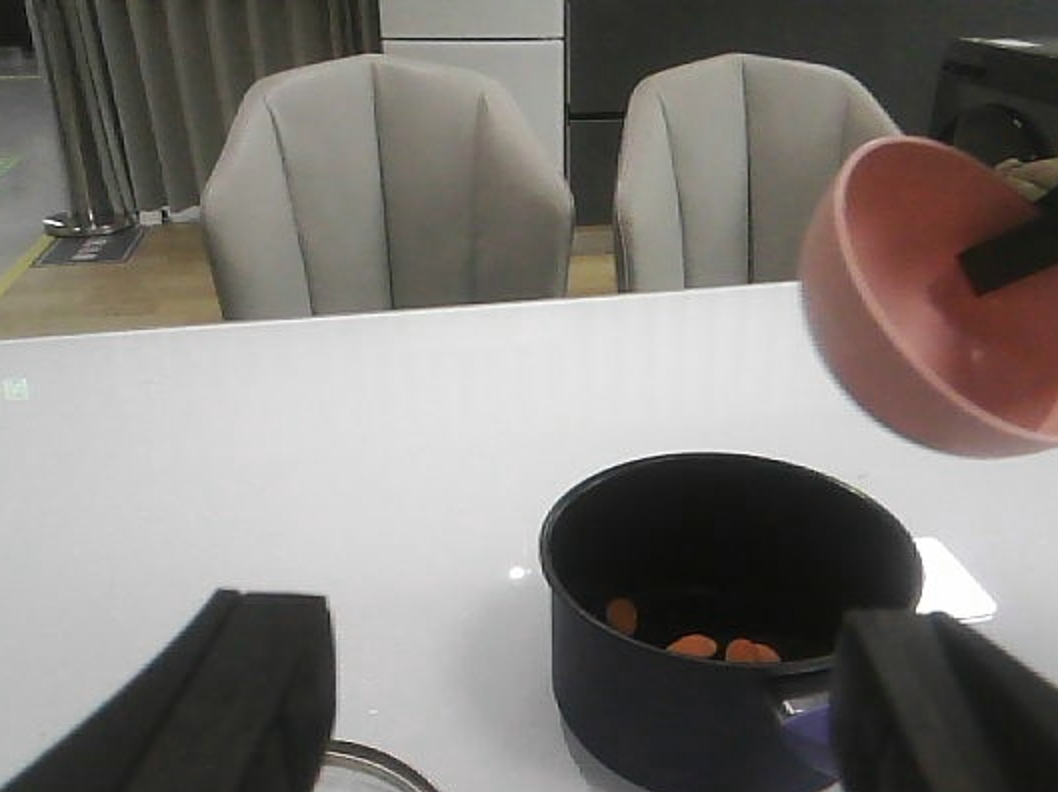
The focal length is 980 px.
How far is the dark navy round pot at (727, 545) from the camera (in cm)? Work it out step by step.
True span ≈ 17.6 cm
Edge pixels: (628, 779), (777, 463)
Span in pixels = √((777 − 628)² + (779 − 463)²) = 349 px
Depth = focal length × true span / span in pixels = 980 × 17.6 / 349 = 49.4 cm
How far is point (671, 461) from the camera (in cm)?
51.6
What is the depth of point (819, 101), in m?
1.43
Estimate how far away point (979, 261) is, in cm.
40.9
